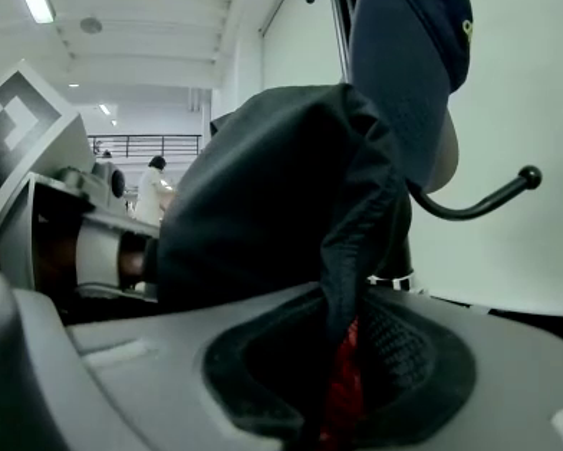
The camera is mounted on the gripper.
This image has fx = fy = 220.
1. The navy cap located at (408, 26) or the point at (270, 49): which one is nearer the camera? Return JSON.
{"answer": "navy cap located at (408, 26)"}
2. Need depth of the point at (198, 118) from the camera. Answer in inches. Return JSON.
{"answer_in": 231.3}
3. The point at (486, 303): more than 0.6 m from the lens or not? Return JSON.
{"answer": false}
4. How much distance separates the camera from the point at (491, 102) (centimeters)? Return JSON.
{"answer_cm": 25.1}
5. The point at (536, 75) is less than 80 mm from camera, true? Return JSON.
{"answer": false}
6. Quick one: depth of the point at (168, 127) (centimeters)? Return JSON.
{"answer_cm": 581.3}
